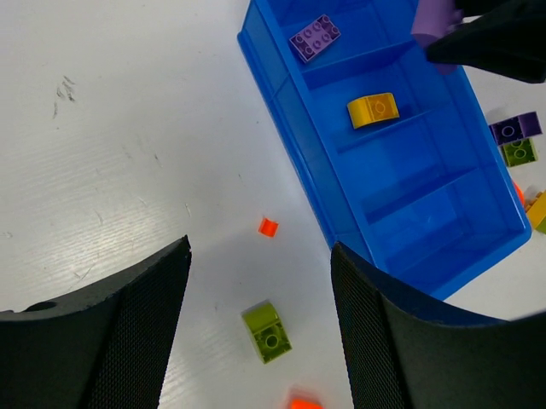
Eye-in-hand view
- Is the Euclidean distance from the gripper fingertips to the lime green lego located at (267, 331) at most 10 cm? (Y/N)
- N.
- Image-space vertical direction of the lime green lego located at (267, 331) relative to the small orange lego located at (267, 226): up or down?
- Down.
